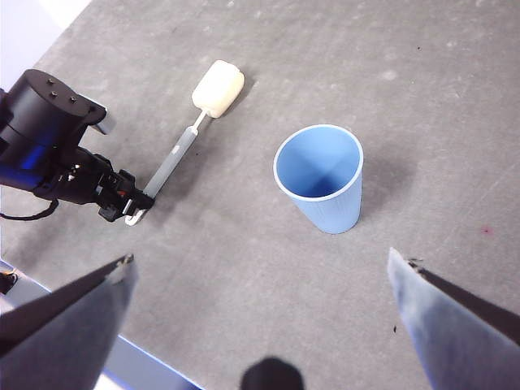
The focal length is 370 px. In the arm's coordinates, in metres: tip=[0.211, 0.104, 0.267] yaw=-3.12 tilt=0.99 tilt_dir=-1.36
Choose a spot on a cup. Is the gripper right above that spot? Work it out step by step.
Cup: at (318, 162)
Spot straight below the gripper: (339, 373)
Offset right in the picture: about 0.006 m, ignoring height (the point only appears left of the landing spot because of the viewpoint)
Offset up in the picture: about 0.194 m
Picture right, in the arm's axes = (cos(yaw), sin(yaw)) = (cos(-3.12), sin(-3.12)) = (-1.000, -0.022)
Picture up, in the arm's axes = (-sin(yaw), cos(yaw)) = (0.022, -1.000)
Move = offset right * picture right + offset up * picture up = 0.006 * (-1.000, -0.022) + 0.194 * (0.022, -1.000) = (-0.002, -0.194) m
Goal = tip + move = (0.211, 0.104) + (-0.002, -0.194) = (0.209, -0.090) m
Distance to move = sqrt((-0.002)^2 + (-0.194)^2) = 0.194 m
Lined up (within 0.02 m)? 0.194 >= 0.02, so no
